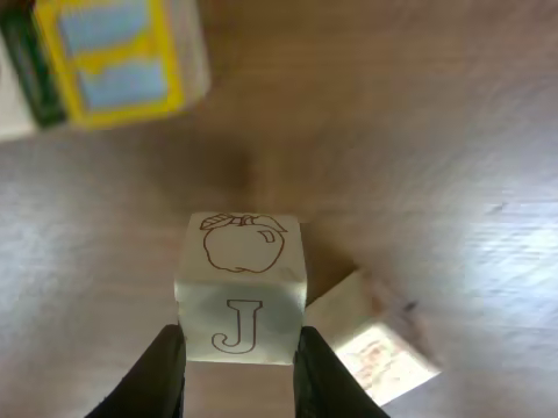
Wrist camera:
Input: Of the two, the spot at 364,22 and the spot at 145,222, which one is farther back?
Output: It's the spot at 145,222.
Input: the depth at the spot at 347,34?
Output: The camera is 108 millimetres from the spot at 347,34.
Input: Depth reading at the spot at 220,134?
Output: It's roughly 121 millimetres from the lens.
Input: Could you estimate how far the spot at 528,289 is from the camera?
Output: Around 140 millimetres.
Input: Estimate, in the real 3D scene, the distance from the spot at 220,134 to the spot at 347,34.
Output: 47 millimetres or so.
